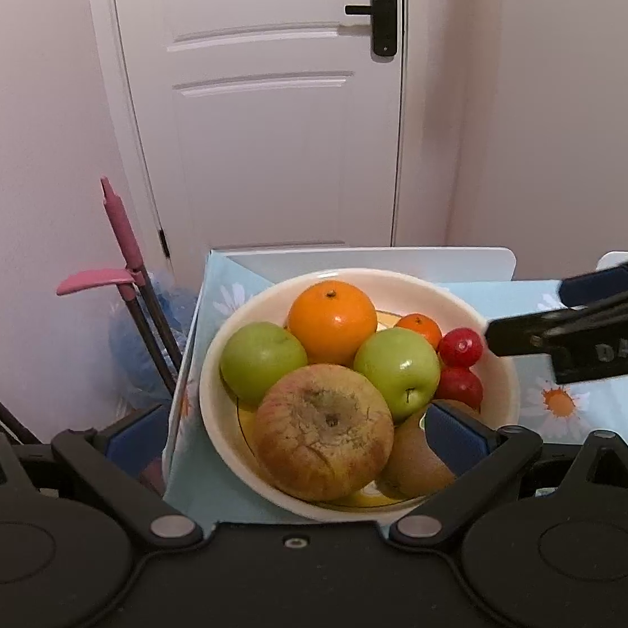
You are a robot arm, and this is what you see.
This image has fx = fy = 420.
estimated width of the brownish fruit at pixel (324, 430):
7.0cm
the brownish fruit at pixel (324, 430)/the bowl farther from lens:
the bowl
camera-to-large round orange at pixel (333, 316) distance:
27.0cm
